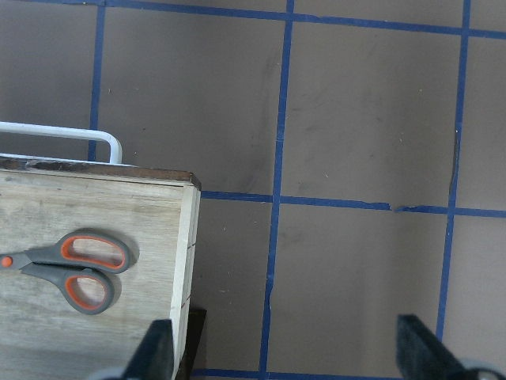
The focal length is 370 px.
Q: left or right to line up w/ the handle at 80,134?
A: left
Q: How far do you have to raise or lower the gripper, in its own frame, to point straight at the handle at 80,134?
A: 8.9 centimetres up
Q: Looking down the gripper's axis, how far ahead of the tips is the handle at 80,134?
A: roughly 20.4 centimetres
